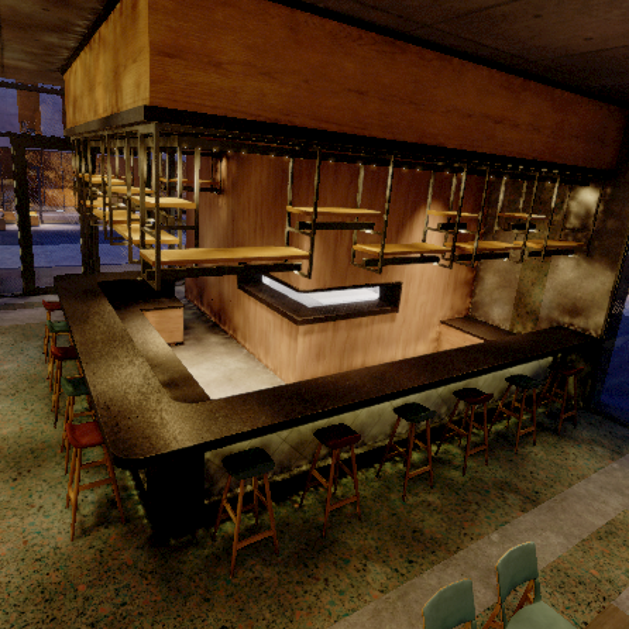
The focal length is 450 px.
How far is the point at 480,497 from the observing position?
518 cm

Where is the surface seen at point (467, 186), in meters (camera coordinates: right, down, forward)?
(2.73, -2.30, 7.95)

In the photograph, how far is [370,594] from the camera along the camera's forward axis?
3.91 m

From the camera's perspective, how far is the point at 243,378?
7.44 meters

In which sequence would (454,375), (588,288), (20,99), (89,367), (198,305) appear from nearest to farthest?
(89,367)
(454,375)
(588,288)
(198,305)
(20,99)

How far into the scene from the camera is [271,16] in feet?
10.7

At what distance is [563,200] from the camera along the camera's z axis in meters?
7.25

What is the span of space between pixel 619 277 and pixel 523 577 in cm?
515

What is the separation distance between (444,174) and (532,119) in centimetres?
236

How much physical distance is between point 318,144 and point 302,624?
3.86m

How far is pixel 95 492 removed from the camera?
4.74 meters

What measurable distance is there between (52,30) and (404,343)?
675 centimetres

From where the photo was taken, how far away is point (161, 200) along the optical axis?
12.8 ft

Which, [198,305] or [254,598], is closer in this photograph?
[254,598]

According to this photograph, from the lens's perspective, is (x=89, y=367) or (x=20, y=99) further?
(x=20, y=99)

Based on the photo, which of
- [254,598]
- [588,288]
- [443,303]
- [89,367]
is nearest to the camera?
[254,598]

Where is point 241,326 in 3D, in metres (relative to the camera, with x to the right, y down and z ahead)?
(-1.39, 0.20, 8.65)

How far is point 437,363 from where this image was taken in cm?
561

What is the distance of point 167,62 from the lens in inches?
117

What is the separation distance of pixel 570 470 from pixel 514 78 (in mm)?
4754

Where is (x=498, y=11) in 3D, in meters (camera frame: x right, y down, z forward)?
(1.36, -2.25, 3.21)

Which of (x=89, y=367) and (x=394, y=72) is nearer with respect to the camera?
(x=394, y=72)

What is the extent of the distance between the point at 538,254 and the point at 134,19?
19.3ft
